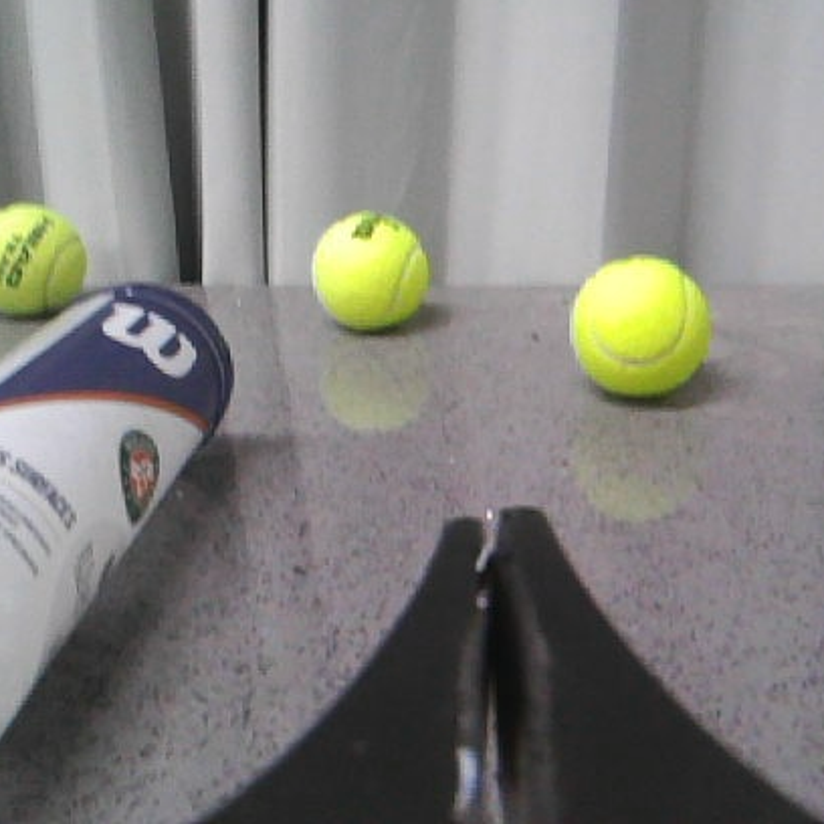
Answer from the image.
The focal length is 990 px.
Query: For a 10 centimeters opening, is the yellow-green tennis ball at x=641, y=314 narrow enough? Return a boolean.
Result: true
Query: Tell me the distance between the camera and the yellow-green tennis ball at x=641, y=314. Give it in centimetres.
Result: 45.1 centimeters
